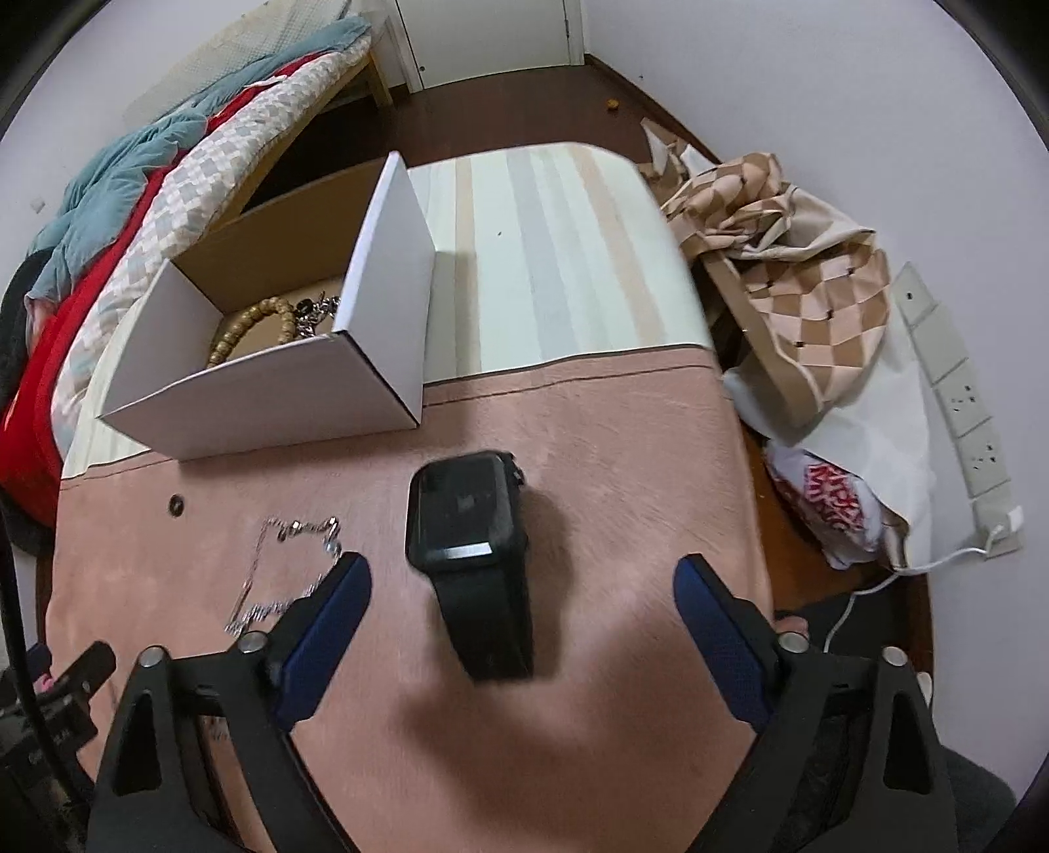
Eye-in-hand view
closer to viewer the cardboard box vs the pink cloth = pink cloth
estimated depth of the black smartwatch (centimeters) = 10.2
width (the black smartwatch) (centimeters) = 2.8
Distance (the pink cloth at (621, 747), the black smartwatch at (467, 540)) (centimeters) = 9.9
